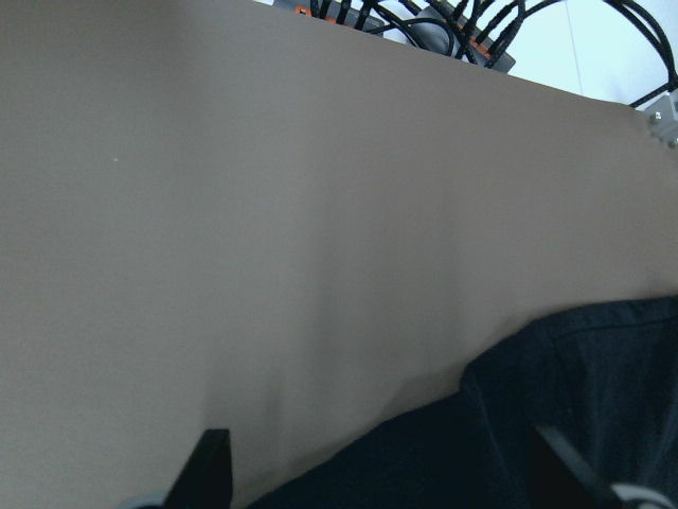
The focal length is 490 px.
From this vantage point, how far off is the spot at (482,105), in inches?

13.5 in

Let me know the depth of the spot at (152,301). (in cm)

22.5 cm

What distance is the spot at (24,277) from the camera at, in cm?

21.4 cm

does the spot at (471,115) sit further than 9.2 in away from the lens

yes

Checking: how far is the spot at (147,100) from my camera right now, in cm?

27.0 cm

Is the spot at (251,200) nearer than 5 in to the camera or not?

no

